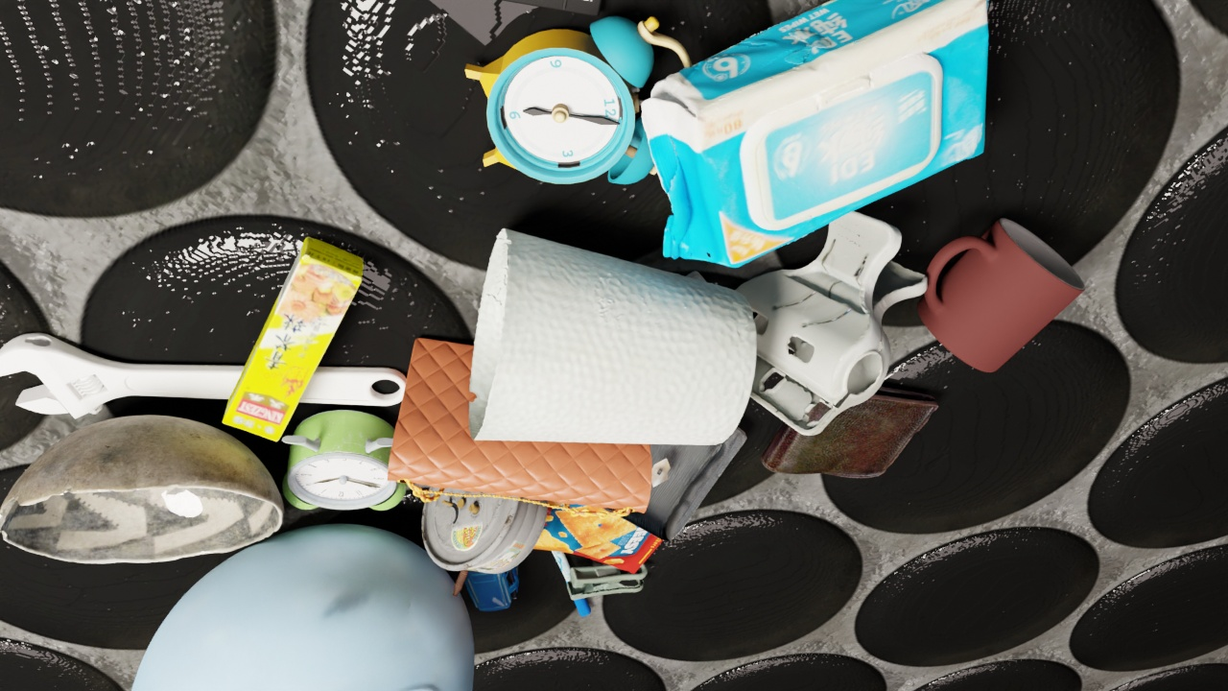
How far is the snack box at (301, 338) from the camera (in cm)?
59.1
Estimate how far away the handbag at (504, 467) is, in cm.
62.1
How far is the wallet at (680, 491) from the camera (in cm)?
70.8
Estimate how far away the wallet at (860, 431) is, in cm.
73.3
